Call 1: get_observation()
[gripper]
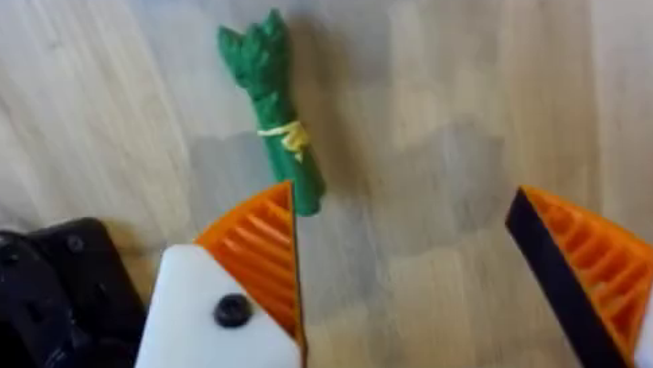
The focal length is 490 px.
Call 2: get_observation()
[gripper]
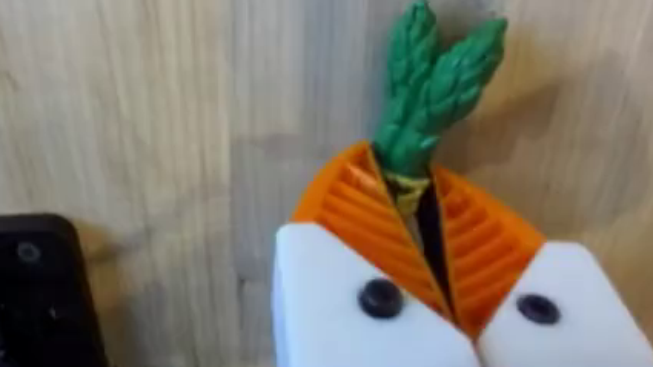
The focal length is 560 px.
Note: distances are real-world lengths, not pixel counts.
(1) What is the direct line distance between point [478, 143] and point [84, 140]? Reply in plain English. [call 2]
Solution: That's roughly 12.4 centimeters.
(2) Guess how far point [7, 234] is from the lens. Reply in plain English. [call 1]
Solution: The depth is 24.4 centimeters.
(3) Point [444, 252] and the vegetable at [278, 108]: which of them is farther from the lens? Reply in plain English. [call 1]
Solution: Farther: point [444, 252]
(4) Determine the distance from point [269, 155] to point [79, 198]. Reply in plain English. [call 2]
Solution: ~6.6 centimeters
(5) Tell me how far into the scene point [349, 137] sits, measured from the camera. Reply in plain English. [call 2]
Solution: Point [349, 137] sits about 17.7 centimeters away.
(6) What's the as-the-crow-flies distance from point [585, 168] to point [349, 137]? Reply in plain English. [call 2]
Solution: Around 7.7 centimeters, point to point.
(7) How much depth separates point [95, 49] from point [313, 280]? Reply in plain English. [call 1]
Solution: The gap is 4.5 centimeters.
